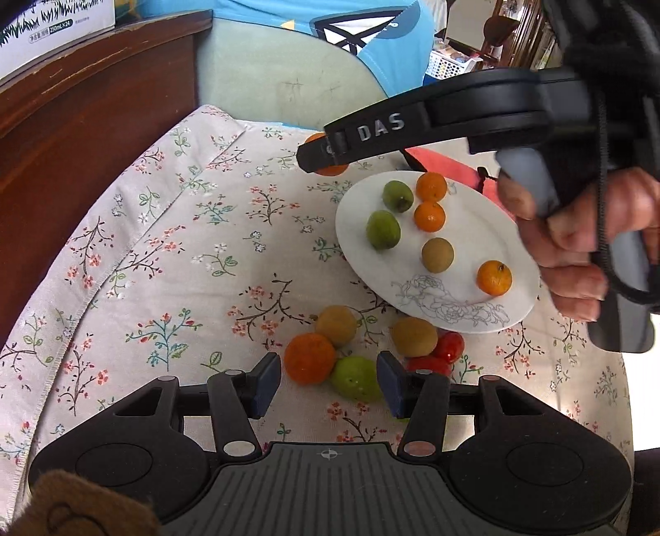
Who's closer to the camera, the stray orange at pixel x=310, y=358 or the white plate at pixel x=479, y=231?
The stray orange.
distance camera the floral cloth at pixel x=209, y=255
~23 cm.
How wide is the green fruit at pixel x=383, y=231, for grasping purposes?
~3 cm.
Roughly how far is the white plate at pixel x=479, y=231 from the green fruit at pixel x=383, y=231 in the actual scene?
~12 cm.
